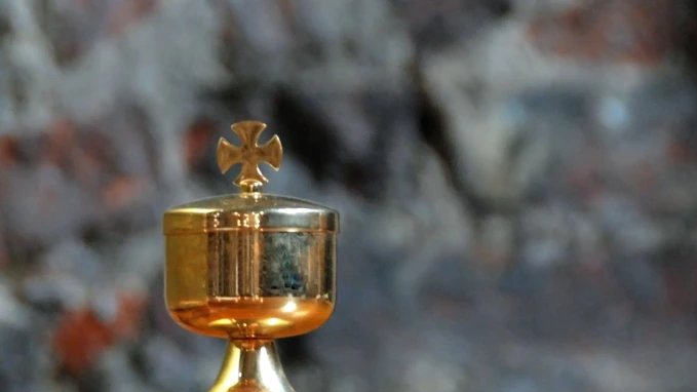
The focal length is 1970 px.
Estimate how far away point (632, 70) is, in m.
1.29
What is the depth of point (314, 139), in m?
1.27
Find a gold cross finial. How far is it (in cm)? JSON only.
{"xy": [249, 155], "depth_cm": 110.3}
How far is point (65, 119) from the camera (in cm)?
124.7
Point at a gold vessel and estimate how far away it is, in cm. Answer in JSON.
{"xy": [252, 294], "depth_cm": 104.1}
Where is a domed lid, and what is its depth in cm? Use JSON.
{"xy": [249, 195], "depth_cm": 106.9}
